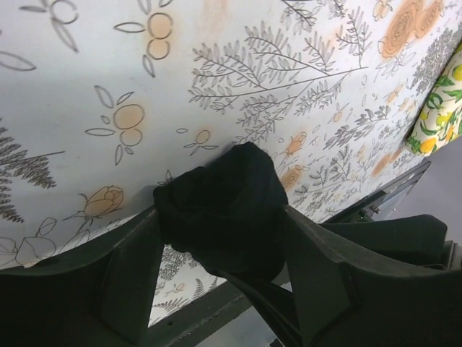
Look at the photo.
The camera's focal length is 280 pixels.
Input: How wide does the hand have to open to take the soft black fabric underwear?
a) 3 centimeters
b) 7 centimeters
Output: b)
Input: I want to know how far the soft black fabric underwear is from the camera.
a) 21 centimeters
b) 14 centimeters
Output: b)
